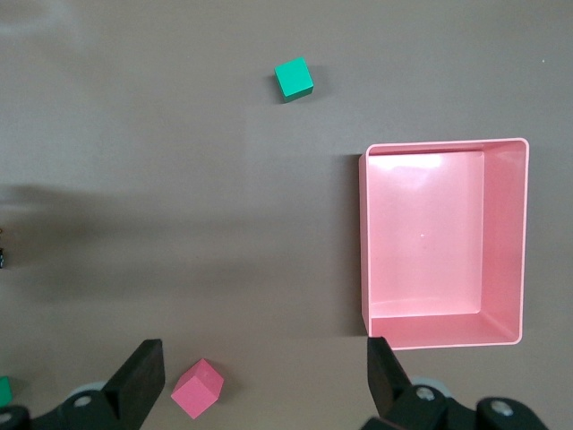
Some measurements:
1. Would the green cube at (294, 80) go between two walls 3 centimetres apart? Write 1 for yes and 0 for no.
0
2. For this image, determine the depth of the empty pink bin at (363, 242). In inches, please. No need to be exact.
Roughly 23 inches.
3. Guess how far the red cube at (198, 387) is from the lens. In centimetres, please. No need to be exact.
Maybe 59 centimetres.
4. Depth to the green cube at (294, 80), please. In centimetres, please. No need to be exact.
It's roughly 54 centimetres from the lens.
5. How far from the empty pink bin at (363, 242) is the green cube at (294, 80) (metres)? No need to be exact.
Close to 0.29 metres.
